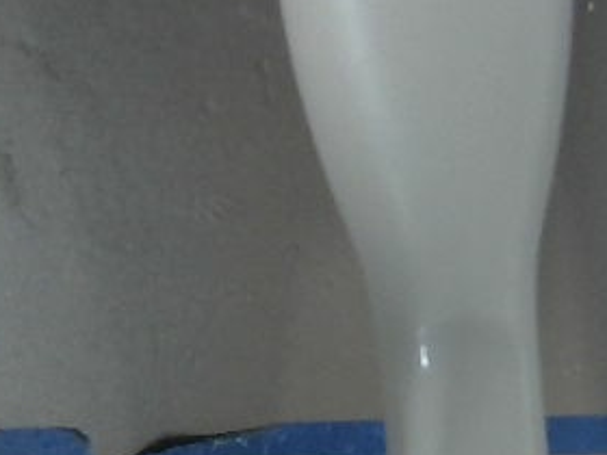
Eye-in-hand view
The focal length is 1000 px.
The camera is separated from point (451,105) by 13 cm.
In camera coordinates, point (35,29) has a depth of 18 cm.
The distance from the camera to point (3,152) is 19 cm.
